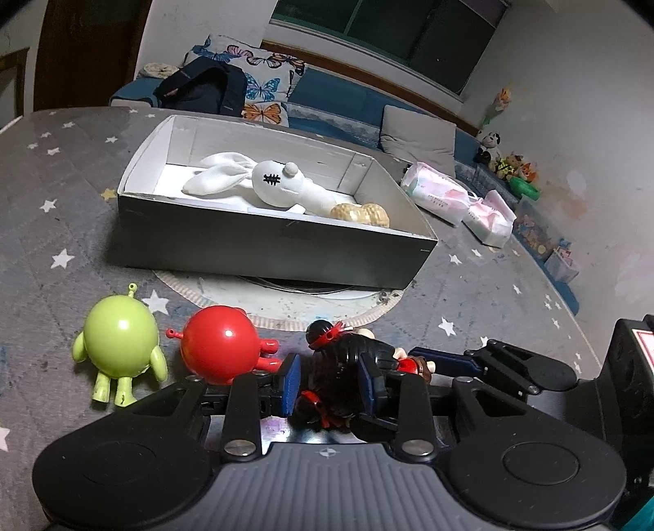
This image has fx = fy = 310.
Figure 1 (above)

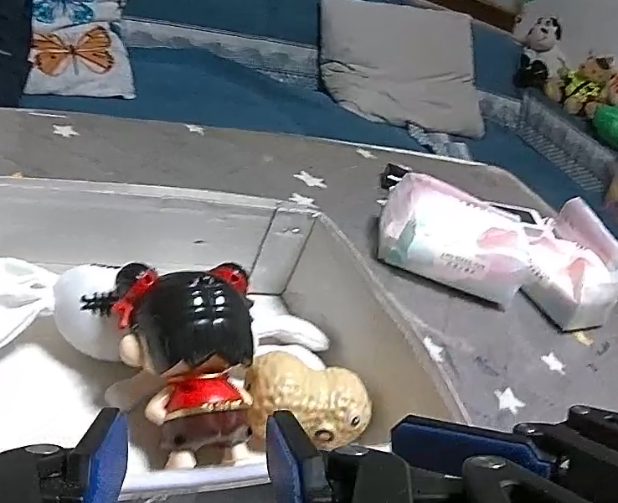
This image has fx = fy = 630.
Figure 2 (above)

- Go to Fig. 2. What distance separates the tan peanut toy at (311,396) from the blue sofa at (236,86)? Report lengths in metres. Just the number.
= 1.57
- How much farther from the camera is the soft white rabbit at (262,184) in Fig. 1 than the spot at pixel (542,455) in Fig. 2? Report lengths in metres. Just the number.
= 0.12
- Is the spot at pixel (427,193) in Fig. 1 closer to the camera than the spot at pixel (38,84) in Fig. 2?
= yes
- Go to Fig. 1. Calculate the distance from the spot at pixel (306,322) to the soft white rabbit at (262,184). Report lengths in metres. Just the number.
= 0.16
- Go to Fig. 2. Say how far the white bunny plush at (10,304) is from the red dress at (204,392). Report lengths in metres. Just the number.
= 0.11
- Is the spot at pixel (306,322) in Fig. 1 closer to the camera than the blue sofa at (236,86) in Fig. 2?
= yes
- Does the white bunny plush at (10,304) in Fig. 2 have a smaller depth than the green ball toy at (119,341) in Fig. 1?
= no
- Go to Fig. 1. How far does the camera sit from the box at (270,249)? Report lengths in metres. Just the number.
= 0.23
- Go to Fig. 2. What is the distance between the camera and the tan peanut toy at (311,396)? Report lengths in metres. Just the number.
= 0.30
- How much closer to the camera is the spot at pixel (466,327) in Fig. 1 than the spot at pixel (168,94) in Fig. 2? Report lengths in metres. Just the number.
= 1.24
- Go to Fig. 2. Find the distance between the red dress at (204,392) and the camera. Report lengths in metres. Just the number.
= 0.26
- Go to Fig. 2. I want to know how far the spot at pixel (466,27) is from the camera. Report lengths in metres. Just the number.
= 2.13
